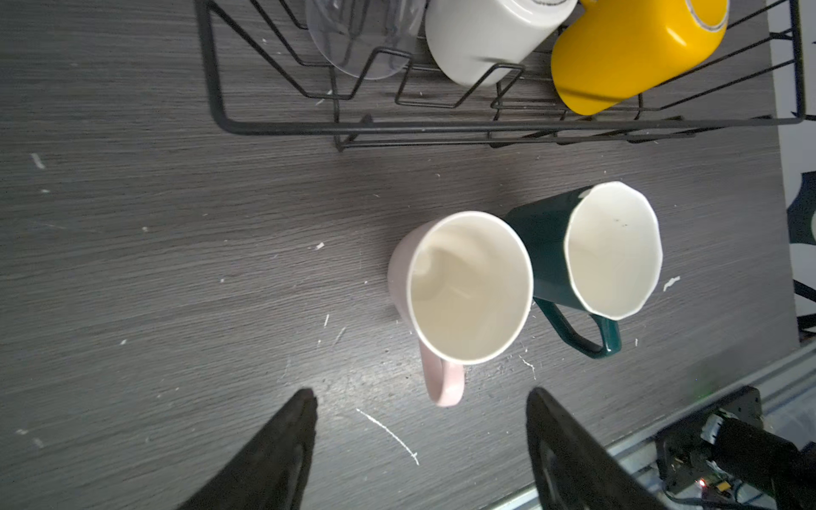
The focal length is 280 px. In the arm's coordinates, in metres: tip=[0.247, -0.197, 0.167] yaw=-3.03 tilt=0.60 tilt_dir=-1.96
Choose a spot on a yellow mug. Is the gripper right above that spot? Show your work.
Yellow mug: at (633, 43)
Spot straight below the gripper: (358, 318)
Error right in the image ≈ 0.186 m
Error up in the image ≈ 0.195 m
Image right, in the arm's axes = (cos(yaw), sin(yaw)) = (cos(-3.03), sin(-3.03)) = (-0.994, -0.111)
Image up, in the arm's axes = (-sin(yaw), cos(yaw)) = (0.111, -0.994)
Move = error right × image right + error up × image up = 0.186 × (-0.994, -0.111) + 0.195 × (0.111, -0.994) = (-0.163, -0.214) m
Target = tip + move = (0.247, -0.197) + (-0.163, -0.214) = (0.084, -0.411) m
Distance to move = √((-0.163)² + (-0.214)²) = 0.269 m
Lined up (within 0.02 m)? 0.269 ≥ 0.02, so no
